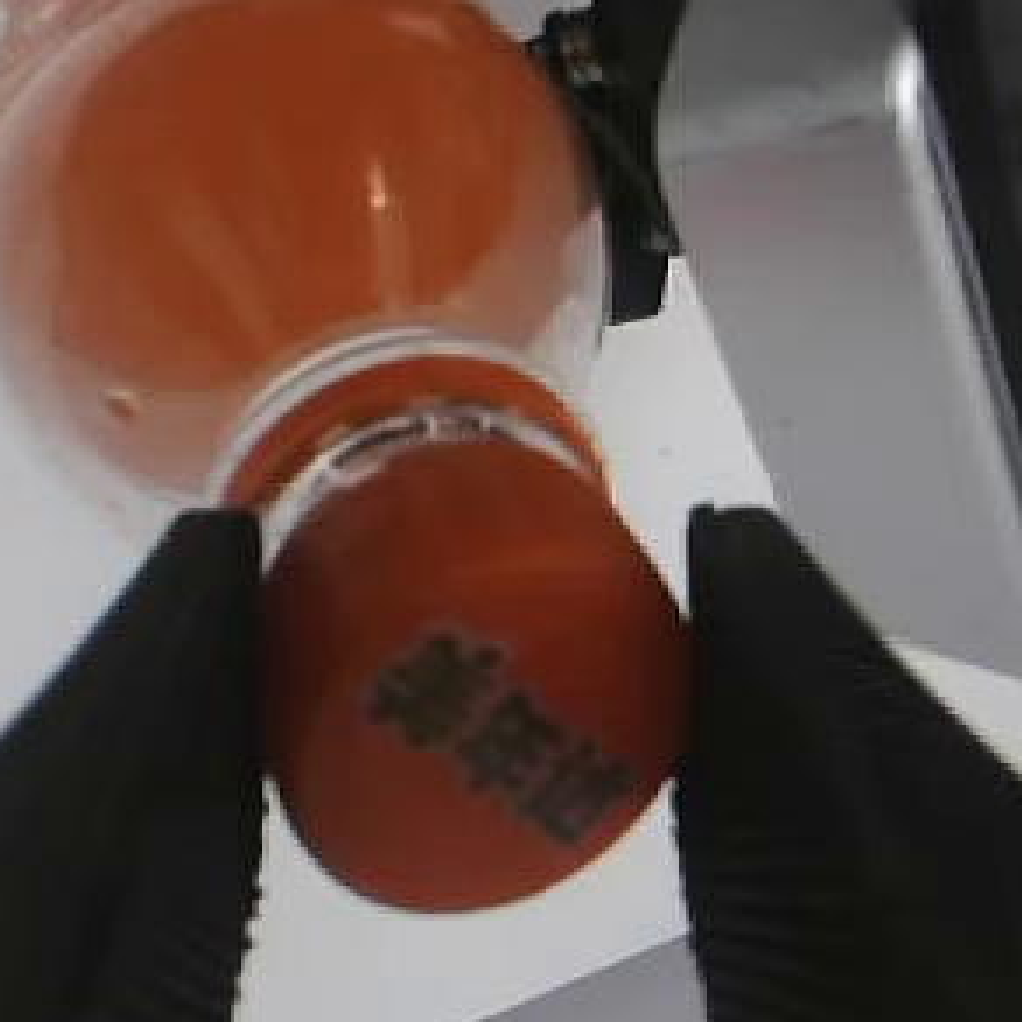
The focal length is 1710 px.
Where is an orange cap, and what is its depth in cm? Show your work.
Pixel: (477, 659)
Edge pixels: (477, 442), (477, 908)
Size in the image = 908 - 442 = 466 px
Real size: about 3.0 cm
Distance from the camera = focal length * real size / size in the image = 1710 * 3.0 / 466 = 11.0 cm
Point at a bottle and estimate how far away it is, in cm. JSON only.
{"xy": [285, 257], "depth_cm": 14.1}
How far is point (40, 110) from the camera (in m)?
0.15
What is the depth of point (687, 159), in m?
0.13
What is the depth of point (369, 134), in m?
0.14
